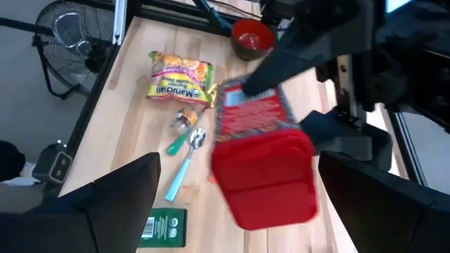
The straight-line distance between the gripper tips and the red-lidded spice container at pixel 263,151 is 1.4 cm.
